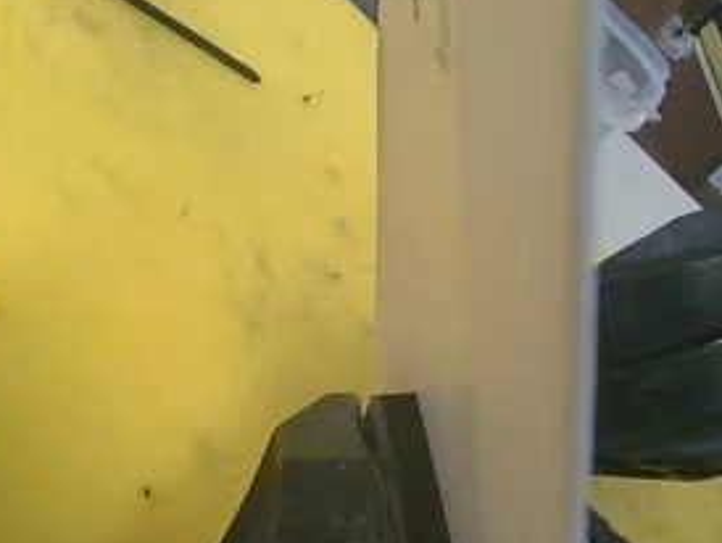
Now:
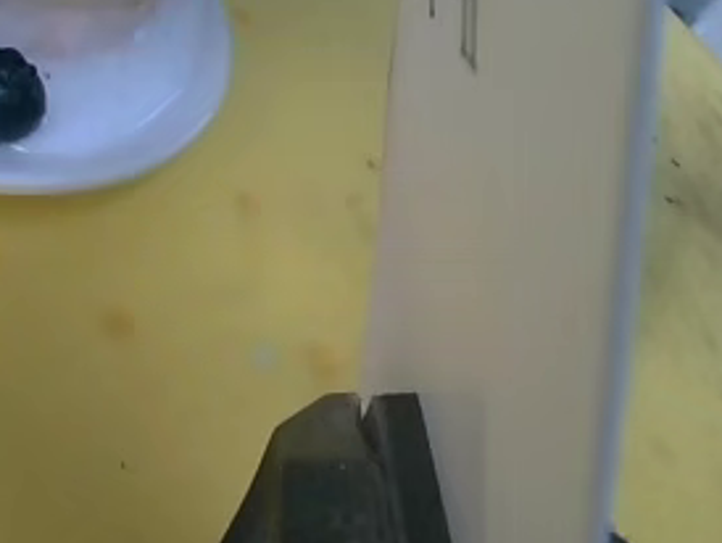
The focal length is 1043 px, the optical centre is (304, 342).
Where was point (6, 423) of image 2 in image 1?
out of view
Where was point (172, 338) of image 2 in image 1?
out of view
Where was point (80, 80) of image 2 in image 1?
out of view
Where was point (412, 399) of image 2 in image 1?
on the gripper
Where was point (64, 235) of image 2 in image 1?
out of view
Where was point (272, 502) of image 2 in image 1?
on the gripper
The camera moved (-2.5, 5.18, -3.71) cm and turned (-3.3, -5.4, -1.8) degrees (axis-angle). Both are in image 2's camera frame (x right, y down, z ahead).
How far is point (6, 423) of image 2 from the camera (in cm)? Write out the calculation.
Same point in image 1: out of view, so can't triangulate
Depth by eye ≈ 13.1 cm
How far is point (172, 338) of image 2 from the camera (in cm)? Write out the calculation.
Same point in image 1: out of view, so can't triangulate
Depth by eye ≈ 15.6 cm
